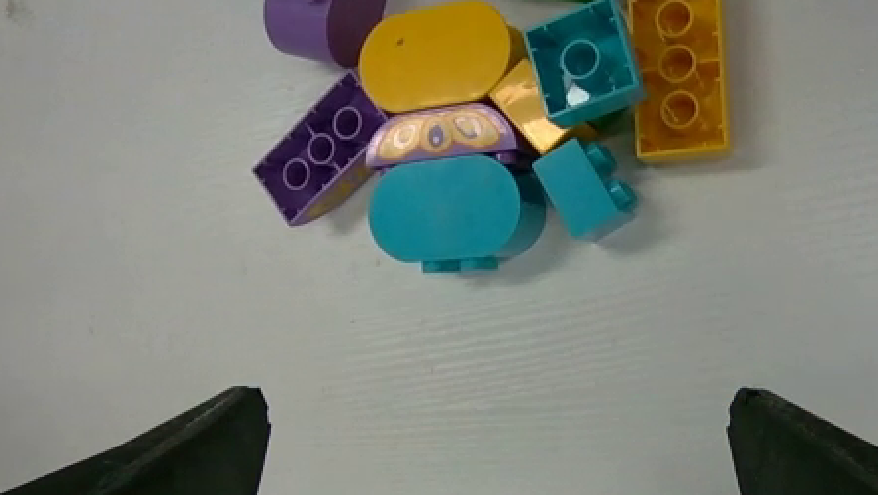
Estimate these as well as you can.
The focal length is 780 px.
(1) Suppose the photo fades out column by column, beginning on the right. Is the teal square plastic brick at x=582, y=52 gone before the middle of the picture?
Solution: yes
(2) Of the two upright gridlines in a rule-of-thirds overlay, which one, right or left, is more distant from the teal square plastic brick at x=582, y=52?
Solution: left
